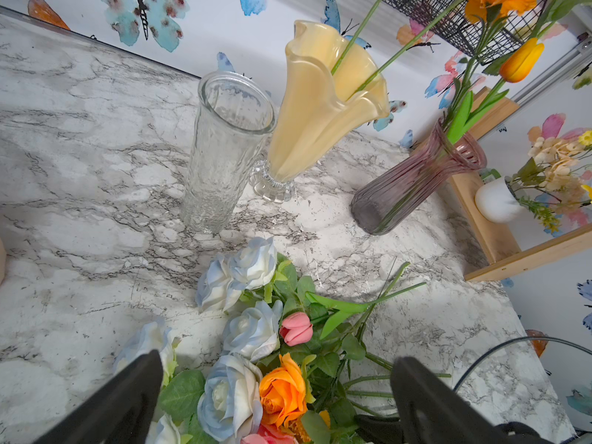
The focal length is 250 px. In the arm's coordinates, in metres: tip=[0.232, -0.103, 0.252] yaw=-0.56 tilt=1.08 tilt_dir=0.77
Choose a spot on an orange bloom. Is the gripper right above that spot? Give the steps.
Orange bloom: at (283, 389)
Going straight down, the gripper lands at: (197, 382)
Gap right in the image ≈ 0.080 m
Gap up in the image ≈ -0.005 m
Image right, in the arm's axes = (cos(yaw), sin(yaw)) = (cos(-0.56), sin(-0.56)) = (0.847, -0.531)
Image up, in the arm's axes = (-sin(yaw), cos(yaw)) = (0.531, 0.847)
Move = gap right * image right + gap up * image up = 0.080 * (0.847, -0.531) + (-0.005) * (0.531, 0.847) = (0.065, -0.047) m
New position = tip + move = (0.232, -0.103) + (0.065, -0.047) = (0.297, -0.150) m
Length of the move = sqrt(0.065^2 + (-0.047)^2) = 0.080 m
Lined up (within 0.02 m)? 0.080 >= 0.02, so no
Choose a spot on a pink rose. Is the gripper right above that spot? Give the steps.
Pink rose: at (295, 330)
Going straight down, the gripper lands at: (197, 382)
Gap right in the image ≈ 0.103 m
Gap up in the image ≈ 0.049 m
Image right, in the arm's axes = (cos(yaw), sin(yaw)) = (cos(-0.56), sin(-0.56)) = (0.847, -0.531)
Image up, in the arm's axes = (-sin(yaw), cos(yaw)) = (0.531, 0.847)
Move = gap right * image right + gap up * image up = 0.103 * (0.847, -0.531) + 0.049 * (0.531, 0.847) = (0.113, -0.013) m
New position = tip + move = (0.232, -0.103) + (0.113, -0.013) = (0.345, -0.116) m
Length of the move = sqrt(0.113^2 + (-0.013)^2) = 0.114 m
Lined up (within 0.02 m)? 0.114 >= 0.02, so no
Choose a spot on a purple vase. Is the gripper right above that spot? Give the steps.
Purple vase: at (382, 204)
Going straight down, the gripper lands at: (197, 382)
Gap right in the image ≈ 0.281 m
Gap up in the image ≈ 0.263 m
Image right, in the arm's axes = (cos(yaw), sin(yaw)) = (cos(-0.56), sin(-0.56)) = (0.847, -0.531)
Image up, in the arm's axes = (-sin(yaw), cos(yaw)) = (0.531, 0.847)
Move = gap right * image right + gap up * image up = 0.281 * (0.847, -0.531) + 0.263 * (0.531, 0.847) = (0.378, 0.074) m
New position = tip + move = (0.232, -0.103) + (0.378, 0.074) = (0.610, -0.029) m
Length of the move = sqrt(0.378^2 + 0.074^2) = 0.385 m
Lined up (within 0.02 m)? 0.385 >= 0.02, so no
